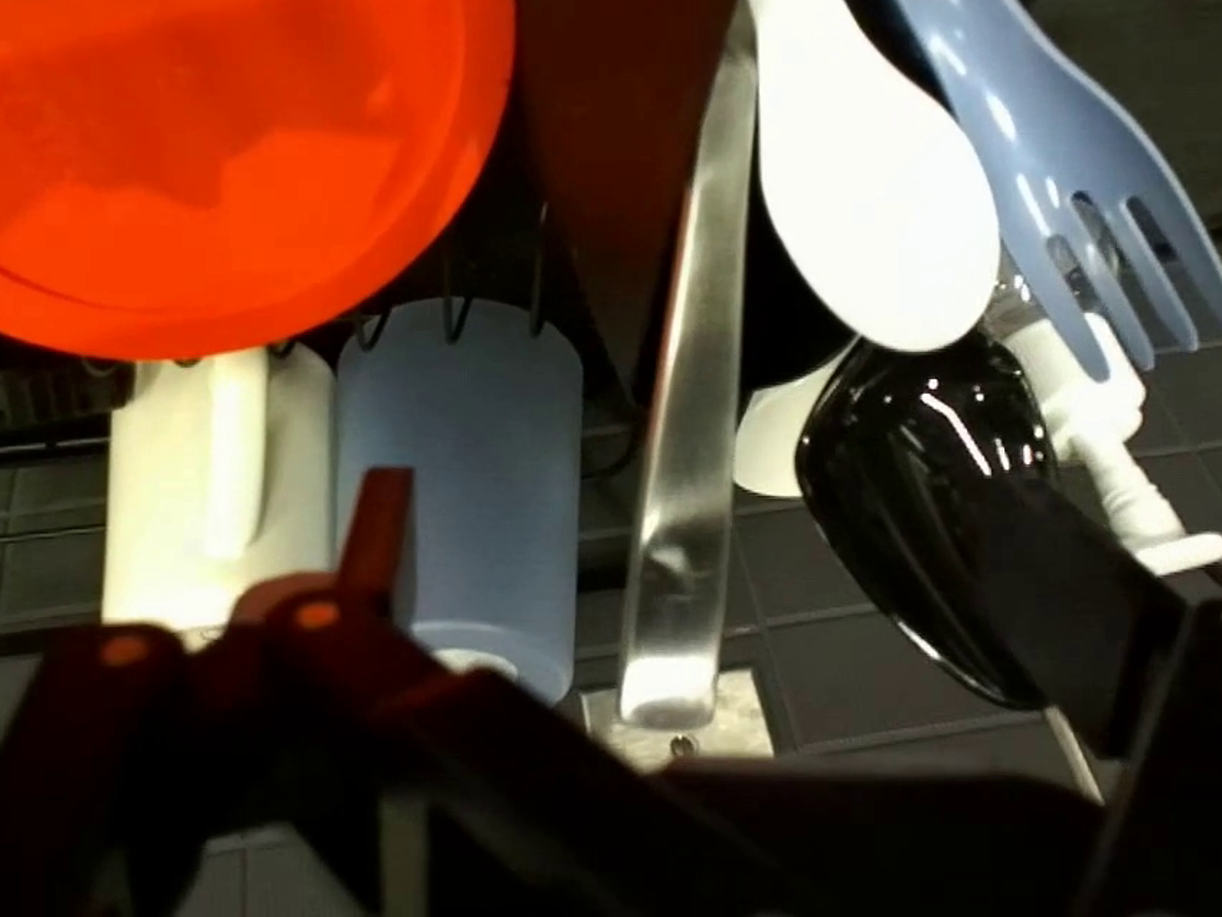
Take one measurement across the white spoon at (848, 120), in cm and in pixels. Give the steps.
Actual size ≈ 2.8 cm
Opposite edges: (761, 184), (905, 79)
Apparent size = √((905 - 761)² + (184 - 79)²) = 178 px
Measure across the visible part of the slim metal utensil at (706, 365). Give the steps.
Actual size ≈ 1.3 cm
Opposite edges: (658, 361), (739, 368)
Apparent size = √((739 - 658)² + (368 - 361)²) = 81 px
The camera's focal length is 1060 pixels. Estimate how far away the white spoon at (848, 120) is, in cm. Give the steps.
Depth = focal length · actual size / apparent size = 1060 · 2.8 / 178 = 16.7 cm
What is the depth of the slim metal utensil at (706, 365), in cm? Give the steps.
Depth = focal length · actual size / apparent size = 1060 · 1.3 / 81 = 17.0 cm
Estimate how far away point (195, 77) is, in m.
0.238
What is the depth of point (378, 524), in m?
0.135
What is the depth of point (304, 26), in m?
0.237
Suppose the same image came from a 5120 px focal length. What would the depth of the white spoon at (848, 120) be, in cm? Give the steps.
Depth = focal length · actual size / apparent size = 5120 · 2.8 / 178 = 80.5 cm
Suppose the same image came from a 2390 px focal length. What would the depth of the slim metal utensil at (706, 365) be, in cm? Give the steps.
Depth = focal length · actual size / apparent size = 2390 · 1.3 / 81 = 38.4 cm
